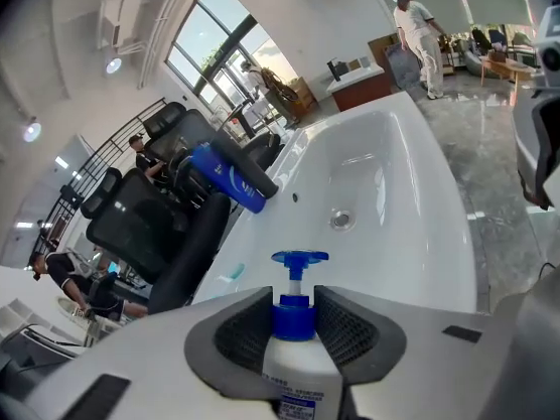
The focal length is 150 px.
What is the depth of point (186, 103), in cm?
381.4
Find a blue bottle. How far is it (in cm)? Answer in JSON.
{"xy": [224, 175], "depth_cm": 29.3}
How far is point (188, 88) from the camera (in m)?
3.572
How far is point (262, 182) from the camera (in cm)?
35.9
